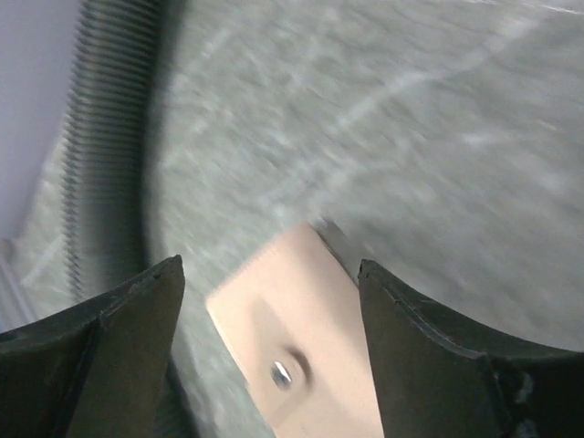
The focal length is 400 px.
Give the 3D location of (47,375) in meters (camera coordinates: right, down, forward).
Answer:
(-0.040, 0.025, 0.063)

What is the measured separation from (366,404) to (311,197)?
0.314 feet

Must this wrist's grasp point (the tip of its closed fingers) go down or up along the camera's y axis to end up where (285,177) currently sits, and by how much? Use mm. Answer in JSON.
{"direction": "up", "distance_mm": 40}

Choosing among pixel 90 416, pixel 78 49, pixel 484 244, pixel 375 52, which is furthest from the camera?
pixel 78 49

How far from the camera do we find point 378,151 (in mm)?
178

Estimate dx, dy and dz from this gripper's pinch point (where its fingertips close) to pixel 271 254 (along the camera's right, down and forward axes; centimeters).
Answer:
(-0.1, -0.1, 3.9)

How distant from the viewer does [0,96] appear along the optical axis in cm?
30.8

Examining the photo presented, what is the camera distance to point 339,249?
0.190 m

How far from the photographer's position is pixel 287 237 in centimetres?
19.1

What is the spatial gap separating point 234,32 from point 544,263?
7.51 inches

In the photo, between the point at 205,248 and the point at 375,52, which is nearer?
the point at 375,52

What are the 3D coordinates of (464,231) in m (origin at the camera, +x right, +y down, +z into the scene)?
(0.069, 0.005, 0.159)

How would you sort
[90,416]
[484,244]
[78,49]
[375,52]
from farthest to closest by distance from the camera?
[78,49] → [375,52] → [484,244] → [90,416]

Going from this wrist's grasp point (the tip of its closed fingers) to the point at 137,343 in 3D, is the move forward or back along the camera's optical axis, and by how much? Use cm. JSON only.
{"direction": "back", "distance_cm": 4.9}

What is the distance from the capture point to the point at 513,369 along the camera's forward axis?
0.157 ft

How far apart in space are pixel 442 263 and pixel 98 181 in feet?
0.671

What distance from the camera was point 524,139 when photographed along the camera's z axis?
147 millimetres

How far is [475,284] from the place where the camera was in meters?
0.157

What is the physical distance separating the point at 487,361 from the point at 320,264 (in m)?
0.130

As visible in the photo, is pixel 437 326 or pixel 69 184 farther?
pixel 69 184

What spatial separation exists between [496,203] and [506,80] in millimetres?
47

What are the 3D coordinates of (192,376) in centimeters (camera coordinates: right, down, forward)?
(-6.3, 9.9, 24.8)

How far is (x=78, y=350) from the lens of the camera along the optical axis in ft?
0.240

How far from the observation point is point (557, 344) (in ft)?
0.469

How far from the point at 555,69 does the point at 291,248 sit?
0.124 m

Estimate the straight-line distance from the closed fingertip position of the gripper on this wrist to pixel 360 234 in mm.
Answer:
54
